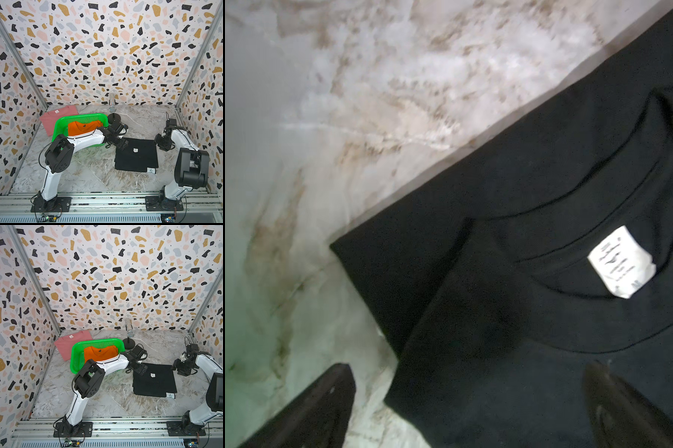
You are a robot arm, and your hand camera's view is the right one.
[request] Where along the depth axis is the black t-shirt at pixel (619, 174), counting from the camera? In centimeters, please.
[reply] roughly 14.1 centimetres
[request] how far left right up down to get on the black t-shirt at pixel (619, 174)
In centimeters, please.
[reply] 8.5 centimetres to the right / 5.1 centimetres up
